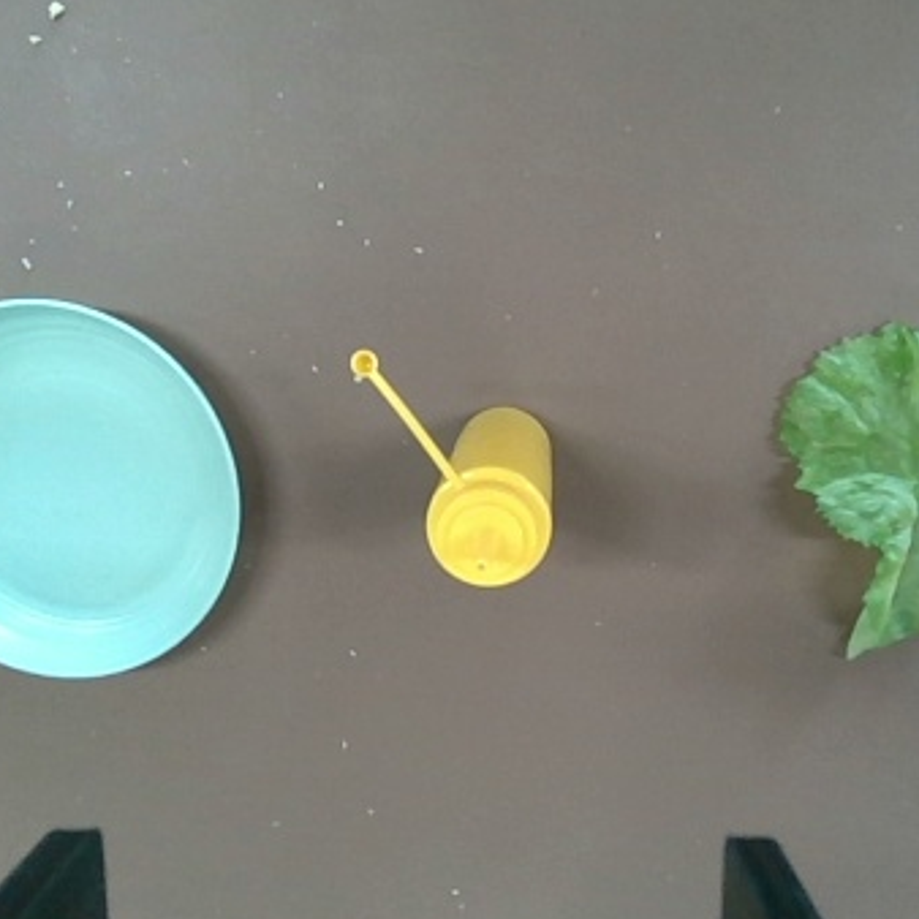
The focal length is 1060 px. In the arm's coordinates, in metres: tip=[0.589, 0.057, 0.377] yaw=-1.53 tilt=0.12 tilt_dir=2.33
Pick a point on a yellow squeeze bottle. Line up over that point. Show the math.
Yellow squeeze bottle: pixel (490, 515)
Where the gripper would land: (512, 520)
Offset right in the picture ≈ -0.008 m
Offset up in the picture ≈ 0.002 m
Picture right, in the arm's axes = (cos(yaw), sin(yaw)) = (cos(-1.53), sin(-1.53)) = (0.041, -0.999)
Picture up, in the arm's axes = (-sin(yaw), cos(yaw)) = (0.999, 0.041)
Move = offset right × picture right + offset up × picture up = -0.008 × (0.041, -0.999) + 0.002 × (0.999, 0.041) = (0.002, 0.008) m
Target = tip + move = (0.589, 0.057) + (0.002, 0.008) = (0.591, 0.065) m
Distance to move = √(0.002² + 0.008²) = 0.008 m
Lined up to begin with (within 0.02 m)? 0.008 < 0.02, so yes
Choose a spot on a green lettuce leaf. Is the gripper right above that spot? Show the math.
Green lettuce leaf: pixel (912, 439)
Where the gripper would land: (512, 520)
Offset right in the picture ≈ 0.185 m
Offset up in the picture ≈ 0.008 m
Picture right, in the arm's axes = (cos(yaw), sin(yaw)) = (cos(-1.53), sin(-1.53)) = (0.041, -0.999)
Picture up, in the arm's axes = (-sin(yaw), cos(yaw)) = (0.999, 0.041)
Move = offset right × picture right + offset up × picture up = 0.185 × (0.041, -0.999) + 0.008 × (0.999, 0.041) = (0.016, -0.184) m
Target = tip + move = (0.589, 0.057) + (0.016, -0.184) = (0.605, -0.127) m
Distance to move = √(0.016² + (-0.184)²) = 0.185 m
Lined up (within 0.02 m)? 0.185 ≥ 0.02, so no
